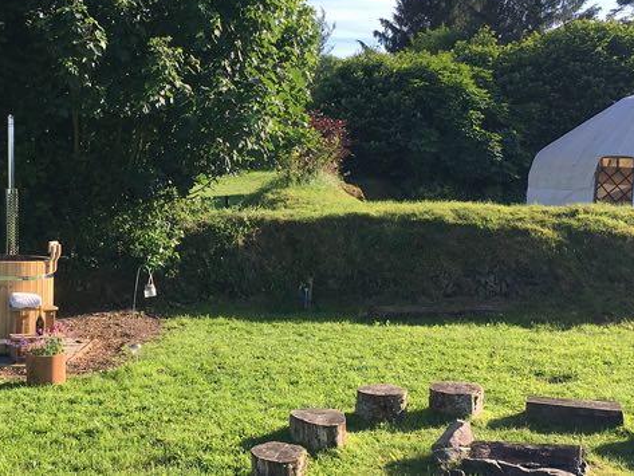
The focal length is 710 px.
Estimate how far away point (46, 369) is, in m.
5.469
